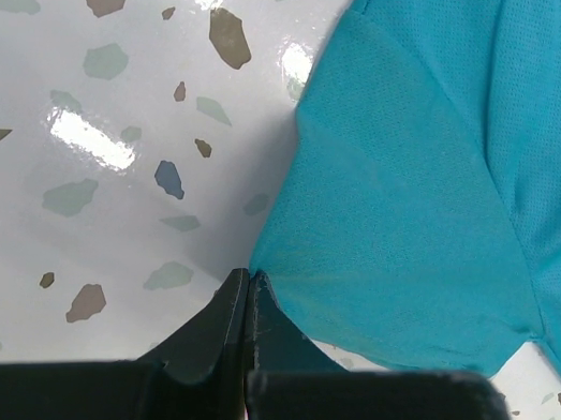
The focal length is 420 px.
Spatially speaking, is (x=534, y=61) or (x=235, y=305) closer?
(x=235, y=305)

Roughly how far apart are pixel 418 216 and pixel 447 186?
1.7 centimetres

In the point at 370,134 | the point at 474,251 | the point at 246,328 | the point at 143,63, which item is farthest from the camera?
the point at 474,251

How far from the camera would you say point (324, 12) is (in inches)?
5.91

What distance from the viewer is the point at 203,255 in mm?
171

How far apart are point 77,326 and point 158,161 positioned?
0.078 m

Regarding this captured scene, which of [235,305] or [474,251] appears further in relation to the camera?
[474,251]

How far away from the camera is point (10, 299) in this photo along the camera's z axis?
0.163m

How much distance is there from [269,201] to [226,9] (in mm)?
72

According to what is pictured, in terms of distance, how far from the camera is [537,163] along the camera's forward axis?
18.2 centimetres

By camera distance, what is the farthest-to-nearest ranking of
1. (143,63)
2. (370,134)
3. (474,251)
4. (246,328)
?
(474,251) → (370,134) → (143,63) → (246,328)

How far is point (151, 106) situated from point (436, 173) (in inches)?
4.58

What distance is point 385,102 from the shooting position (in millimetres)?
163

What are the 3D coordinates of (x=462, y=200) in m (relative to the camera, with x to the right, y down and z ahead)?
(0.078, -0.004, 0.181)

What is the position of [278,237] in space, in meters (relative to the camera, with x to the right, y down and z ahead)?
(-0.001, 0.011, 0.171)

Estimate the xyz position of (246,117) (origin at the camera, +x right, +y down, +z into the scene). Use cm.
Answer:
(-1.3, -3.5, 15.7)

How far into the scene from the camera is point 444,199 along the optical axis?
179mm

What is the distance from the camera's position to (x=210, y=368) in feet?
0.222

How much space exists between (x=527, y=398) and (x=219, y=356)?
22.3cm

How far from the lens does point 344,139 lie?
0.165 m

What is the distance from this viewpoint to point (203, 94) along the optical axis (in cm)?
15.2

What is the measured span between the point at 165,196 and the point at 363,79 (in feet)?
0.288

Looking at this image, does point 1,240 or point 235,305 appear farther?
point 1,240
